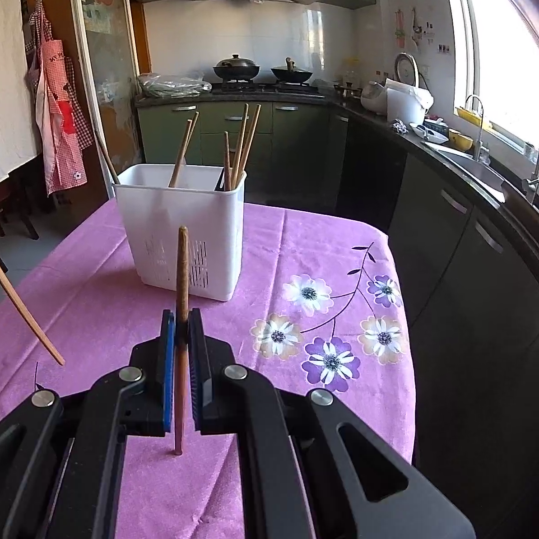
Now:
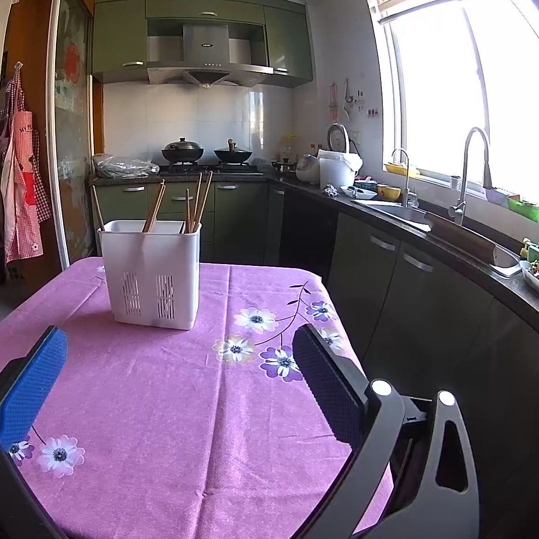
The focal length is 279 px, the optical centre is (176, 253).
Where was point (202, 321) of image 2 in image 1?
[243, 290]
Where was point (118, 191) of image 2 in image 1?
[168, 111]
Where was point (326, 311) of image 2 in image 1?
[390, 291]
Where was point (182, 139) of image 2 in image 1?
[235, 56]
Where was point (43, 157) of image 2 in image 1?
[79, 84]
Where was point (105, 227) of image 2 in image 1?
[124, 176]
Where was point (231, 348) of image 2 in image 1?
[272, 334]
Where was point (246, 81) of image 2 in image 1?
out of view
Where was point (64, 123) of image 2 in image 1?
[100, 45]
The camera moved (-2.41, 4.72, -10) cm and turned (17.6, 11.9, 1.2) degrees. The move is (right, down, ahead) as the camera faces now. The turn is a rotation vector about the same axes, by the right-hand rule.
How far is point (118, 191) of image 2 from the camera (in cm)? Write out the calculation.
Match in image 1: (168, 111)
Lens distortion: too large to triangulate
Depth ≈ 188.8 cm
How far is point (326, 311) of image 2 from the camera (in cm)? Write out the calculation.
Match in image 1: (390, 291)
Lens distortion: too large to triangulate
Depth ≈ 44.0 cm
